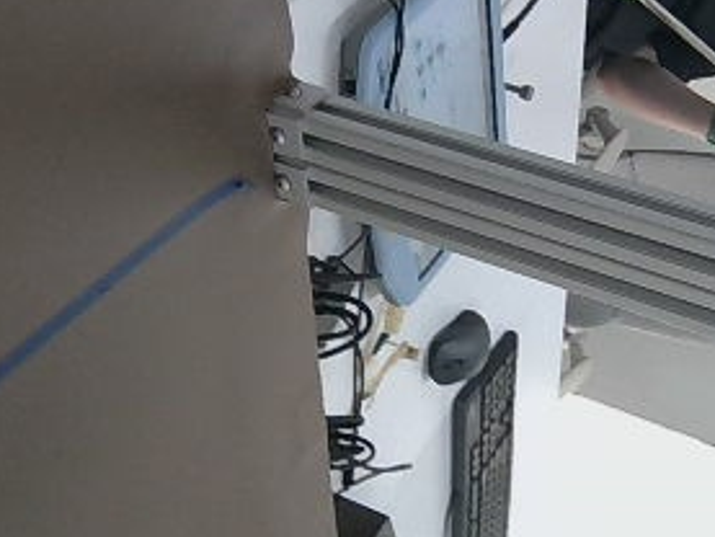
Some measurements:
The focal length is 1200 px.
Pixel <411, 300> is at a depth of 1099 millimetres.
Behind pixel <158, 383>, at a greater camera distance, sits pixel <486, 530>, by 919 millimetres.
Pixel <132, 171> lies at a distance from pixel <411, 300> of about 538 millimetres.
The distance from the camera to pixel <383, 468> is 1141 millimetres.
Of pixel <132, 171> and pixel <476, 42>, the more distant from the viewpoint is pixel <476, 42>.
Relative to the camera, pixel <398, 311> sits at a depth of 1133 millimetres.
